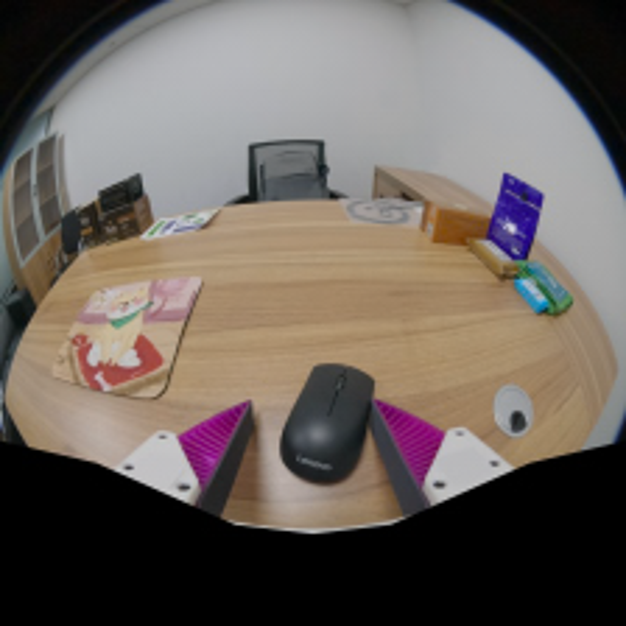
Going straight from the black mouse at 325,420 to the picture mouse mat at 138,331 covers 0.263 metres.
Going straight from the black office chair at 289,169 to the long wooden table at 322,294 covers 1.020 metres.
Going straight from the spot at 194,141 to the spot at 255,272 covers 1.621 metres.
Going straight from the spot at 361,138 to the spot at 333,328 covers 1.626 metres.
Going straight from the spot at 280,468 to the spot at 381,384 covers 0.119 metres.
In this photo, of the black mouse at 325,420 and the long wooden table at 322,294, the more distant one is the long wooden table.
